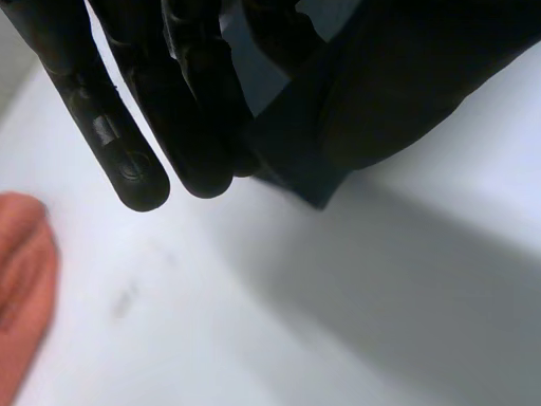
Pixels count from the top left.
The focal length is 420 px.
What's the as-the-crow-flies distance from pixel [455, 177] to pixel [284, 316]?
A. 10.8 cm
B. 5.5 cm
A
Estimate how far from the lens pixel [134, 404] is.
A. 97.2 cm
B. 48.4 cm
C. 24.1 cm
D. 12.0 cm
C
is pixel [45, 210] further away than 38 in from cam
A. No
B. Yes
A
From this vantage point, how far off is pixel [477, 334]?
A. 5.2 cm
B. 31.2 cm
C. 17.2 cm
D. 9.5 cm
C
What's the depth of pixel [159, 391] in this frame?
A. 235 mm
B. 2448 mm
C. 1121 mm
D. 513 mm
A
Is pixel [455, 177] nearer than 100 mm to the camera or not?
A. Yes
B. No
B
